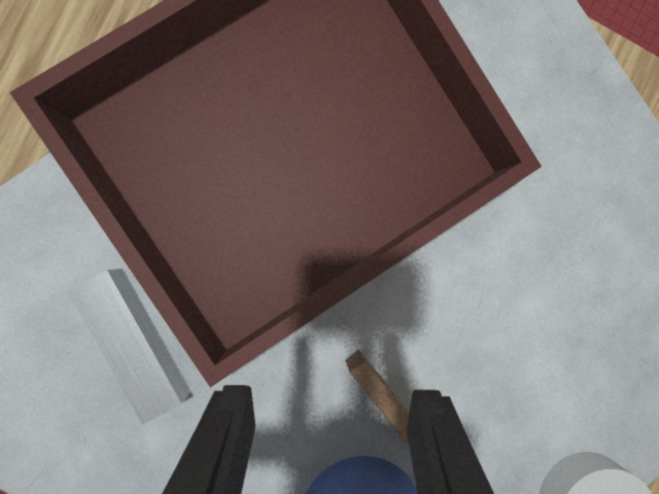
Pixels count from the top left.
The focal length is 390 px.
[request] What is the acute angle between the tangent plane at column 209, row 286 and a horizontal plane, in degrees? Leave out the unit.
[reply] 0
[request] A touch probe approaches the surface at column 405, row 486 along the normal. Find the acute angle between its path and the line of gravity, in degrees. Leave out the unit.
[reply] 88
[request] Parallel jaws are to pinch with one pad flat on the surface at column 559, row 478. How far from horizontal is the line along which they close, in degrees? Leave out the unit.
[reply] 0
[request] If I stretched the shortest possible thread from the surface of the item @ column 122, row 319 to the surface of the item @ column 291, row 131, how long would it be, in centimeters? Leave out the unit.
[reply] 1.7
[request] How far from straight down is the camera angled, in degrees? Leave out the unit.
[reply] 4
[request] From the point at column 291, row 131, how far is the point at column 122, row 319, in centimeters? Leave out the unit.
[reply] 13.7
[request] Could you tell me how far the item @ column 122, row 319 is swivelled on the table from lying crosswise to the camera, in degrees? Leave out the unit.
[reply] 62
